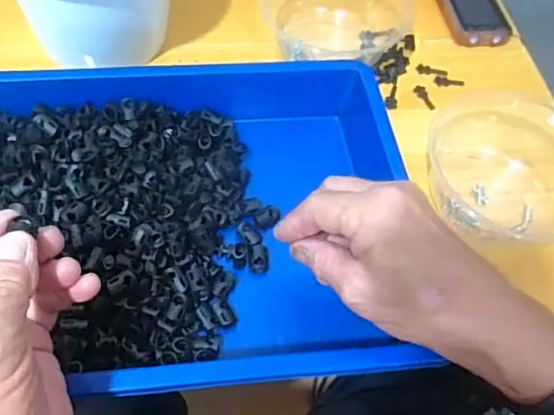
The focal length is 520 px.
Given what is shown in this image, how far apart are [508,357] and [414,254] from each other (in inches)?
2.53

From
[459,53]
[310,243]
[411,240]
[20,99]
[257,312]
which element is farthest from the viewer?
[459,53]

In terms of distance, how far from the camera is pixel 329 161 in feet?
1.509

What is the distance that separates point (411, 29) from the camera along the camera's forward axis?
0.555m

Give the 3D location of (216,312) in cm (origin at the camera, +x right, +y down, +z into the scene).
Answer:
(-4.3, 7.3, 36.0)

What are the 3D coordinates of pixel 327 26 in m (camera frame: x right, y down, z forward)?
(0.048, -0.179, 0.516)

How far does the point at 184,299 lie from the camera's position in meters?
0.354

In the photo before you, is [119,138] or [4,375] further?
[119,138]

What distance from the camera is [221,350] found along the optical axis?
35.4 cm

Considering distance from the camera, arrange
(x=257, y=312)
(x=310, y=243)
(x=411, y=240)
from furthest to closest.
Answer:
1. (x=257, y=312)
2. (x=310, y=243)
3. (x=411, y=240)

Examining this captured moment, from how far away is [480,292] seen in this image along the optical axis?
0.897 feet

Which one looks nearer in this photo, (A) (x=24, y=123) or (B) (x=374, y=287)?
(B) (x=374, y=287)

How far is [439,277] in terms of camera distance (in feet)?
0.886

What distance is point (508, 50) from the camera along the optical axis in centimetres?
56.2

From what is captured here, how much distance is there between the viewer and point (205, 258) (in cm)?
38.5

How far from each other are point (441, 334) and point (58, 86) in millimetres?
362

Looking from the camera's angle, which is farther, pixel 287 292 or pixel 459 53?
pixel 459 53

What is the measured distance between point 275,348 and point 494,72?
36.4 cm

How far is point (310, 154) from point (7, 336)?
1.014 feet

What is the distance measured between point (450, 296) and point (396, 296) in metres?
0.026

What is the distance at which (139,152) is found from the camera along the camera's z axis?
1.301 feet

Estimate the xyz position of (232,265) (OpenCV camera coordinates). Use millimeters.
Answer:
(-34, 44, 390)

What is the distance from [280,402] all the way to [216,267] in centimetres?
46.3
